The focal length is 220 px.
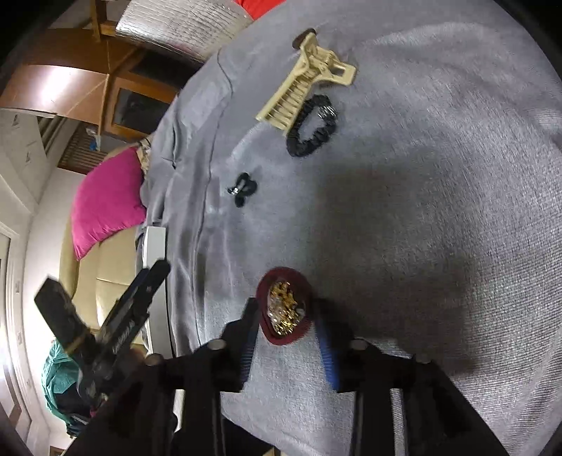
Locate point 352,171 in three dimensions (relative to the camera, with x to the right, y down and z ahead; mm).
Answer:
(41, -46, 120)

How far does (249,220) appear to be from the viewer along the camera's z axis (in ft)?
0.645

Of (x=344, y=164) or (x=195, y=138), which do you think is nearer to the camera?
(x=344, y=164)

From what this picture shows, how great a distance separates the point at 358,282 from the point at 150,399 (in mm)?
107

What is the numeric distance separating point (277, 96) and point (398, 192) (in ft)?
0.396

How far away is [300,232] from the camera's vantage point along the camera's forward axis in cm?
14.5

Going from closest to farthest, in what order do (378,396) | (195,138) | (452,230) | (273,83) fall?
(378,396), (452,230), (273,83), (195,138)

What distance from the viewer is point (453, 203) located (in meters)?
0.075

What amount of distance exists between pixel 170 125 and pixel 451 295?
0.757 m

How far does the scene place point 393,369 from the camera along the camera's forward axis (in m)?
0.065

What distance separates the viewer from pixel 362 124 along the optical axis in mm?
118

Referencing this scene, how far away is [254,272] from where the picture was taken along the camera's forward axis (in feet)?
0.578

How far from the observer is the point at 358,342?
0.263ft

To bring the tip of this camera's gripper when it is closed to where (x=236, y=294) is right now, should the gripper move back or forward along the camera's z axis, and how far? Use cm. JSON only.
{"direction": "forward", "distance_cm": 6.1}

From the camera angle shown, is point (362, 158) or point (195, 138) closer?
point (362, 158)

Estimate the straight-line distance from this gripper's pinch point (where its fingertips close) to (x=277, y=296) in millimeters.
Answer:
16

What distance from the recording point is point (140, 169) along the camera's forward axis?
651 mm

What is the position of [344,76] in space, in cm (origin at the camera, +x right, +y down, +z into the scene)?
(4.7, -13.6, 12.7)

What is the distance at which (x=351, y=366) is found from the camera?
0.230ft

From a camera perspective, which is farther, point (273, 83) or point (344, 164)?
point (273, 83)

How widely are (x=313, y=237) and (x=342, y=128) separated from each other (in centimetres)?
7.9

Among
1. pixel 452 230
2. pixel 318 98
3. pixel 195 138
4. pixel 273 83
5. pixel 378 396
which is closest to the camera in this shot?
pixel 378 396

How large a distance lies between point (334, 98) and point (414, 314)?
0.161 m

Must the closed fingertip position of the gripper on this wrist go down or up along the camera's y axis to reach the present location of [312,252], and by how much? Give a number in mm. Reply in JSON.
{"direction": "up", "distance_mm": 33}

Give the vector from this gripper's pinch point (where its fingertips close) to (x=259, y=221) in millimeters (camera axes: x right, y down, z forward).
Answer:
(-23, -59, 55)

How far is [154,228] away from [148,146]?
0.531 meters

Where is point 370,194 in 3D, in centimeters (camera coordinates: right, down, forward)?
(4.7, -3.0, 11.0)
